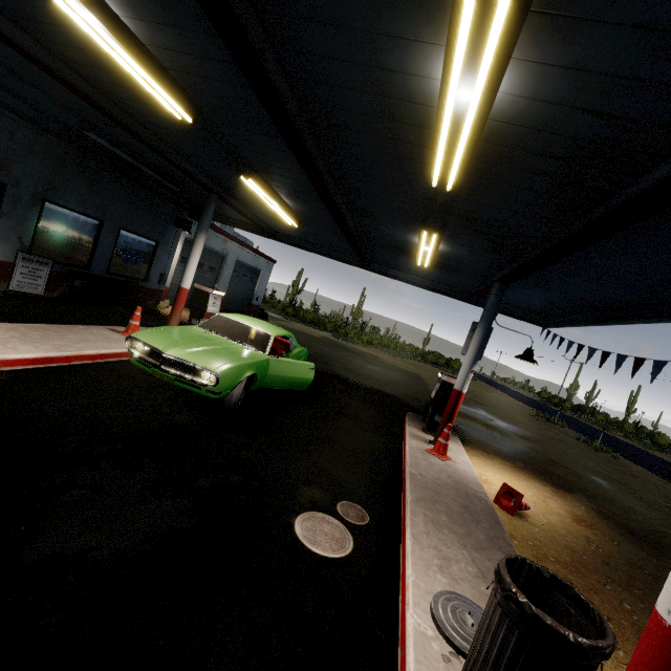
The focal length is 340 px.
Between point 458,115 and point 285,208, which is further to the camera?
point 285,208

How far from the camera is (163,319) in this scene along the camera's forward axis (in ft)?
39.0

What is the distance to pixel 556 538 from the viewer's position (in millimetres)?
5395

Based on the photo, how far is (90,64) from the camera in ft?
14.5

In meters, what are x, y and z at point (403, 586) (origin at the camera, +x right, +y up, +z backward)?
(0.64, -2.39, -3.19)

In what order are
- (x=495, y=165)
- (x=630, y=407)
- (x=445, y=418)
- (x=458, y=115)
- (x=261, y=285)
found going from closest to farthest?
(x=458, y=115), (x=495, y=165), (x=445, y=418), (x=261, y=285), (x=630, y=407)

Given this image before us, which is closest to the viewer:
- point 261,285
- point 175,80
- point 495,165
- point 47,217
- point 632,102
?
point 632,102

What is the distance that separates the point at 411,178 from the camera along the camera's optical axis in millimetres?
4430

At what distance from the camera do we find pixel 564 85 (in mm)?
2289

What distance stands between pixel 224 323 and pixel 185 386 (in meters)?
2.19

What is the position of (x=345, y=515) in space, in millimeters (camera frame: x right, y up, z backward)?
(123, -2221, -4145)

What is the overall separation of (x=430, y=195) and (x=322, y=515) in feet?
14.5

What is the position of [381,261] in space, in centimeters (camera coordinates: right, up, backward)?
(148, 239, -1085)

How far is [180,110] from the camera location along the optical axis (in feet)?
14.4

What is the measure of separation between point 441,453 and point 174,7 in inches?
295

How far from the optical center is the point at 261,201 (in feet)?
28.1

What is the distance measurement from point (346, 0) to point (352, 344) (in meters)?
35.1

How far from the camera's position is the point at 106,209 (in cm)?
1004

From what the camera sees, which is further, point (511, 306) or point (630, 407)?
point (630, 407)

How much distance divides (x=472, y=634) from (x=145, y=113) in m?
7.81

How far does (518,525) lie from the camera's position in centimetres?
544

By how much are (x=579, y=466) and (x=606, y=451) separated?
720cm

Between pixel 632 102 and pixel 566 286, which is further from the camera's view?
pixel 566 286
